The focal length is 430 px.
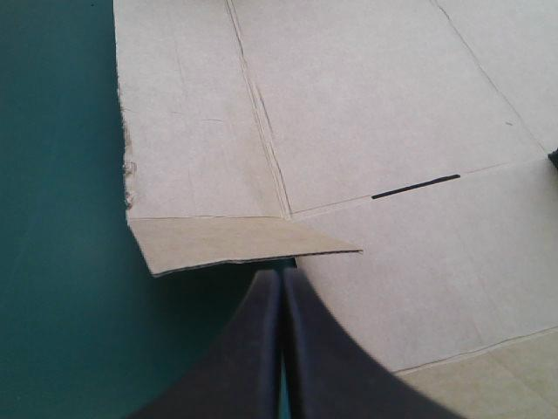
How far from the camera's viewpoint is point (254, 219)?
276 millimetres

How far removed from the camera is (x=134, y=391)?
233 millimetres

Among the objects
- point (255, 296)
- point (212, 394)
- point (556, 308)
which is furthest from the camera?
point (556, 308)

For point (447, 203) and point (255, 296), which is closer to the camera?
point (255, 296)

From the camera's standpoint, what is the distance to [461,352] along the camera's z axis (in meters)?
0.228

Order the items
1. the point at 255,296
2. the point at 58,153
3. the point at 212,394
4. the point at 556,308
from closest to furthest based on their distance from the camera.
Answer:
1. the point at 212,394
2. the point at 255,296
3. the point at 556,308
4. the point at 58,153

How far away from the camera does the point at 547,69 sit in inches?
12.51

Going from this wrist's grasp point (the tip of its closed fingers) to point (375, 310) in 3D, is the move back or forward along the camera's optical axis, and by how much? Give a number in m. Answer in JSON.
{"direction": "forward", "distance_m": 0.123}

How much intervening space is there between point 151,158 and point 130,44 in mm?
127

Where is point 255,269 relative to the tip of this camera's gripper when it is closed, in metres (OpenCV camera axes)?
(-0.014, 0.018, 0.143)

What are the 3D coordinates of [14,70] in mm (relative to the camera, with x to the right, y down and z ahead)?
(-225, -102, 376)

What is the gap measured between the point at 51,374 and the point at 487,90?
0.336m

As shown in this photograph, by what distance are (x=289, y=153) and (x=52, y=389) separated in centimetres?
20.0

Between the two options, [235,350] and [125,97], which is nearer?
[235,350]

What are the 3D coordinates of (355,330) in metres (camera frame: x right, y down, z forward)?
(0.044, 0.078, 0.238)

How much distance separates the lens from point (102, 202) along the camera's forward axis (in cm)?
29.8

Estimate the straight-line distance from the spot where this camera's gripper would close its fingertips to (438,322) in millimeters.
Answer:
151

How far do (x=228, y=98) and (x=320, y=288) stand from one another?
0.545 feet

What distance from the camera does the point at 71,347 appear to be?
24.9 cm

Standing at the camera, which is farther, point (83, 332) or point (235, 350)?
point (83, 332)

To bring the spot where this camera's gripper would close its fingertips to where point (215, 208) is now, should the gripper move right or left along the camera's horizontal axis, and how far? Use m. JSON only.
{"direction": "left", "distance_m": 0.041}

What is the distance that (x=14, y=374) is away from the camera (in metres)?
0.244

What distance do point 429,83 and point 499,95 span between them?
0.048 meters

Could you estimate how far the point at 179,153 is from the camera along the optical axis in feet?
1.022

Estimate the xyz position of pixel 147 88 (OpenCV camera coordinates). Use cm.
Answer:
(-10.3, -8.0, 34.8)

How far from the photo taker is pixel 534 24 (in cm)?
34.2

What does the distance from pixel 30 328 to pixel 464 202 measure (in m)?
0.273
